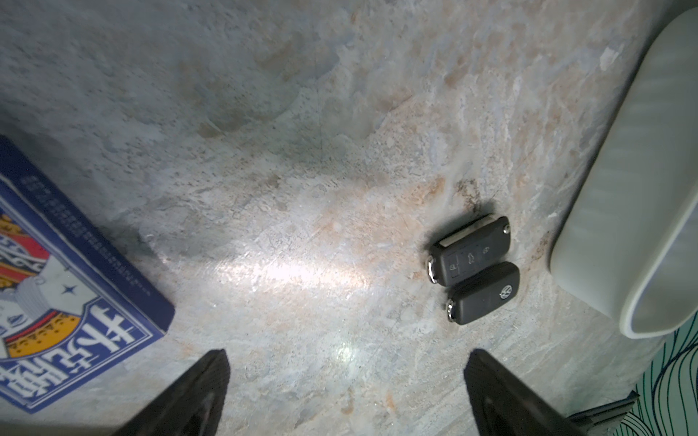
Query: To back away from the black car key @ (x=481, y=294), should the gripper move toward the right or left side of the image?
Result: Left.
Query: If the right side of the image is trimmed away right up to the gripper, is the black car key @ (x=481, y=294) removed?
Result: Yes.
